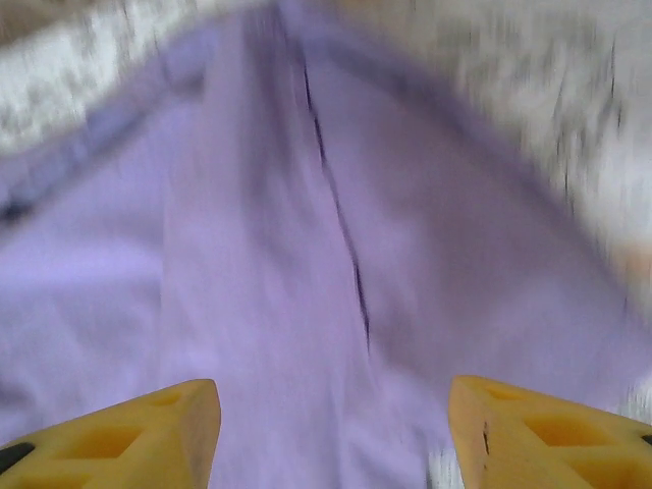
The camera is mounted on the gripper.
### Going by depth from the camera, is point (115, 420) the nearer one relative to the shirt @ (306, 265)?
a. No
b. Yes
b

